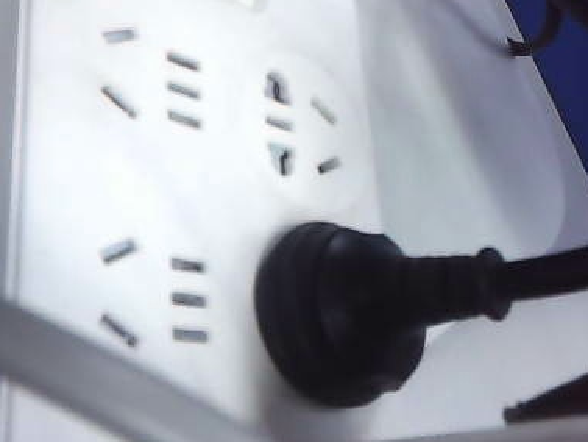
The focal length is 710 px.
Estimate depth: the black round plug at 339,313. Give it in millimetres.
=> About 135 millimetres
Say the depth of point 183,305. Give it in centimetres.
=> About 12.0 centimetres
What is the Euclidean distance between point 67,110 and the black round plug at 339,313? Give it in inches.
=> About 2.4 inches
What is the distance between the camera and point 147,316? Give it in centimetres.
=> About 11.5 centimetres
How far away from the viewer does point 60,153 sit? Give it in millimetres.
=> About 112 millimetres
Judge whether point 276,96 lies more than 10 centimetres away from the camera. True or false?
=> True
